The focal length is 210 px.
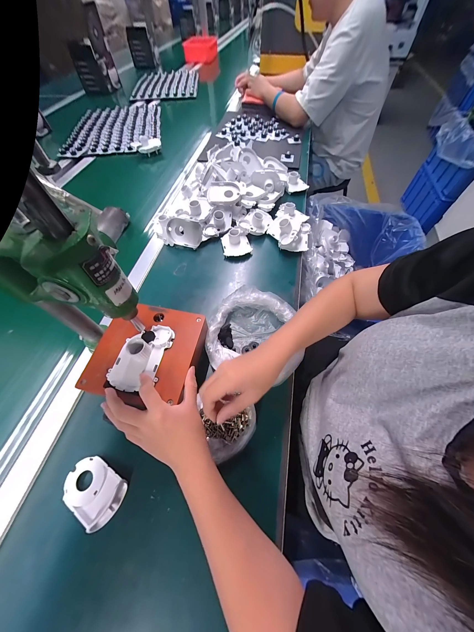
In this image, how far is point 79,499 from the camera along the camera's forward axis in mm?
284

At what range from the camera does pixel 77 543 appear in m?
0.27

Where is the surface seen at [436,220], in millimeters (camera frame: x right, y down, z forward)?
(1138, -544, 1222)

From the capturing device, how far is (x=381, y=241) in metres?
0.81

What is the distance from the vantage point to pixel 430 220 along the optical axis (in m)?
1.22

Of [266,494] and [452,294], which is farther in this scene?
[266,494]

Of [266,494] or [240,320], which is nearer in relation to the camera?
[266,494]

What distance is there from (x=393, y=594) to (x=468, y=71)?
2504mm

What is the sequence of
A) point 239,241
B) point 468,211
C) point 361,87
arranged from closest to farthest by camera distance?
point 239,241, point 361,87, point 468,211

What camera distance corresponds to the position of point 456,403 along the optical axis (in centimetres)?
17.8

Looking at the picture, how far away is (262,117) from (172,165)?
42.4cm

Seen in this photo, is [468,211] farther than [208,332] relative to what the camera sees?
Yes

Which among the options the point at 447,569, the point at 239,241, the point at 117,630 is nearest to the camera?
the point at 447,569

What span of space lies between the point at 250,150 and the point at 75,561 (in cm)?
89.8

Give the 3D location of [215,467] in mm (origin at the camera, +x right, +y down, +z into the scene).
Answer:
(-27, 188, 265)

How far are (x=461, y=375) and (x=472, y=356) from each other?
1.8 centimetres

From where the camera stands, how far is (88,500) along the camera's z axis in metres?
0.28

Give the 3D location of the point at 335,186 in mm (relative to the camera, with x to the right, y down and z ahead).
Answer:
(505, -667, 1099)

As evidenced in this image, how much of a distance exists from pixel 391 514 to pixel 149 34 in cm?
214.7

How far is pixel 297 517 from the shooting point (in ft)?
1.53

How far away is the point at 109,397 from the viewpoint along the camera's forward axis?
27.7 centimetres

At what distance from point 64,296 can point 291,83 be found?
4.274 ft

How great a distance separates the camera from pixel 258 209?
0.57 m
